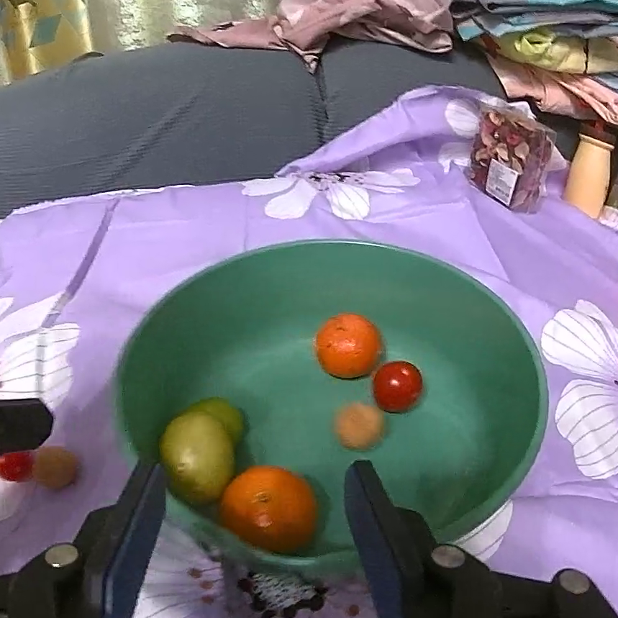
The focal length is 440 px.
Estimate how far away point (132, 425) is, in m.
0.191
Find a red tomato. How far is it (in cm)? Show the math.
Position in the image: (397, 385)
Endpoints: (397, 361), (397, 413)
Size in pixels = 413 − 361 = 52 px
Physical size ≈ 3.0 cm
Depth = focal length × physical size / size in pixels = 440 × 3.0 / 52 = 25.4 cm
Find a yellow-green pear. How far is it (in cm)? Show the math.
Position in the image: (196, 454)
Endpoints: (182, 413), (217, 502)
Size in pixels = √((217 − 182)² + (502 − 413)²) = 96 px
Physical size ≈ 4.5 cm
Depth = focal length × physical size / size in pixels = 440 × 4.5 / 96 = 20.6 cm
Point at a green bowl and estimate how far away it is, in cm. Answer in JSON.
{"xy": [509, 335], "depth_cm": 20.0}
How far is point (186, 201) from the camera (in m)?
0.508
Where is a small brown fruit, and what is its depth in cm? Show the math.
Position in the image: (358, 425)
Endpoints: (334, 426), (385, 426)
Size in pixels = 385 − 334 = 51 px
Physical size ≈ 2.8 cm
Depth = focal length × physical size / size in pixels = 440 × 2.8 / 51 = 24.2 cm
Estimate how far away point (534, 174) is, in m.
0.434
